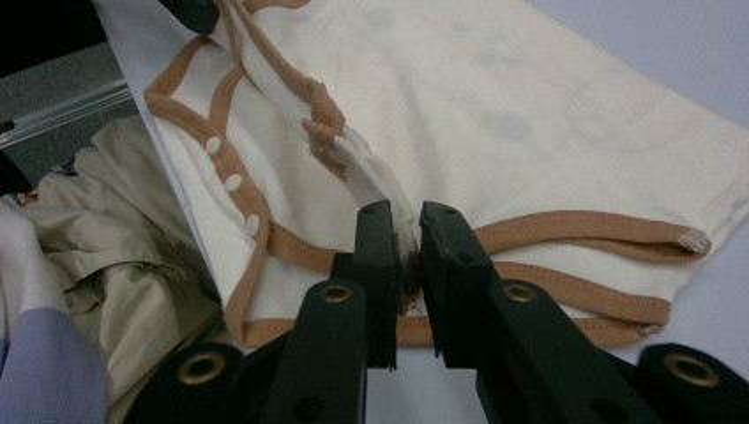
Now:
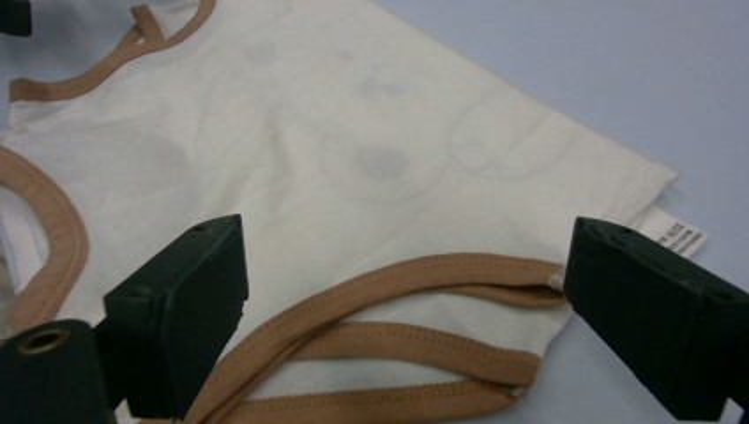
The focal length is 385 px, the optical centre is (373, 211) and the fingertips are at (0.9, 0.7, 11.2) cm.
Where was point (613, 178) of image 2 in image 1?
[735, 157]
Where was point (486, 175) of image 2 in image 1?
[607, 145]
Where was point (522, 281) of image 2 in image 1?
[650, 239]
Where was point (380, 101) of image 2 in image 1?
[500, 71]
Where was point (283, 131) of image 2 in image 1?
[412, 91]
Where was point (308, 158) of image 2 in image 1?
[438, 116]
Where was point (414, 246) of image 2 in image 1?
[544, 201]
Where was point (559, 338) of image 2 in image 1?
[685, 289]
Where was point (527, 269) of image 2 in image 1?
[654, 229]
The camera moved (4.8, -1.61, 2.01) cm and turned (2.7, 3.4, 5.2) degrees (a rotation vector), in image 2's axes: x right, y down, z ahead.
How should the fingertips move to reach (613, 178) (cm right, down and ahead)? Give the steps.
Same point in image 1: (735, 157)
Lens distortion: small
Corrected for the turn = (735, 157) rotated by (-2.7, -3.4, -5.2) degrees = (687, 148)
Disparity in x = 687 − 613 = 74 px
Pixels from centre = 687 − 373 = 314 px
Depth = (focal length × move right − pixels from centre × move ahead) ÷ disparity = (385 × 4.8 − 314 × 2.01) ÷ 74 = (1848 − 631.14) ÷ 74 = 1216.86 ÷ 74 = 16.4 cm
Right of the camera = (x − centre x) × depth ÷ focal length = (613 − 373) × 16.4 ÷ 385 = 10.2 cm
Down from the camera = (y − centre y) × depth ÷ focal length = (178 − 211) × 16.4 ÷ 385 = -1.4 cm
From the fingertips = (right, down, depth) − fingertips = (10.2, -1.4, 16.4) − (0.9, 0.7, 11.2) = (9.3, -2.1, 5.2) cm
Would the fingertips close on that exact spot? no
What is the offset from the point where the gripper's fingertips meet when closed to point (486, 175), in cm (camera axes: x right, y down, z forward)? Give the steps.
Same point in image 1: (607, 145)
Lens distortion: small
Corrected for the turn = (607, 145) rotated by (-2.7, -3.4, -5.2) degrees = (569, 146)
Disparity in x = 569 − 486 = 83 px
Pixels from centre = 569 − 373 = 196 px
Depth = (focal length × move right − pixels from centre × move ahead) ÷ disparity = (385 × 4.8 − 196 × 2.01) ÷ 83 = (1848 − 393.96) ÷ 83 = 1454.04 ÷ 83 = 17.5 cm
Right of the camera = (x − centre x) × depth ÷ focal length = (486 − 373) × 17.5 ÷ 385 = 5.1 cm
Down from the camera = (y − centre y) × depth ÷ focal length = (175 − 211) × 17.5 ÷ 385 = -1.6 cm
From the fingertips = (right, down, depth) − fingertips = (5.1, -1.6, 17.5) − (0.9, 0.7, 11.2) = (4.2, -2.3, 6.3) cm
Would the fingertips close on that exact spot? no
